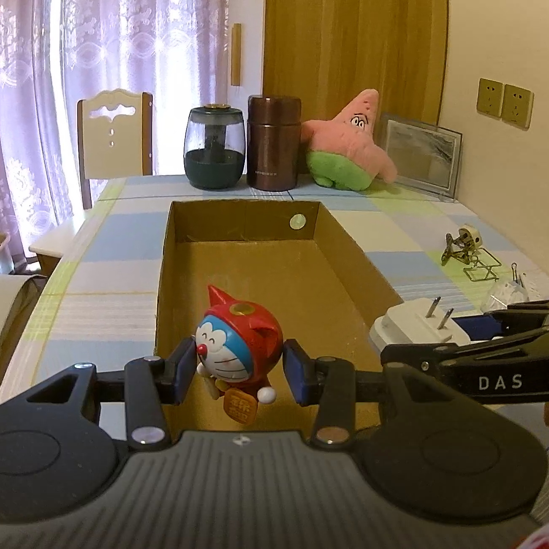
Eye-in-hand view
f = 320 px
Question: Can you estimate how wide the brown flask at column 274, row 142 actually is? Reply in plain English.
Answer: The brown flask at column 274, row 142 is roughly 106 mm across.

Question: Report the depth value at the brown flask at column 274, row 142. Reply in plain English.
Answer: The z-distance from the camera to the brown flask at column 274, row 142 is 578 mm.

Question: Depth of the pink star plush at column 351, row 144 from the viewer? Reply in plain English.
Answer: Looking through the camera, the pink star plush at column 351, row 144 is about 571 mm away.

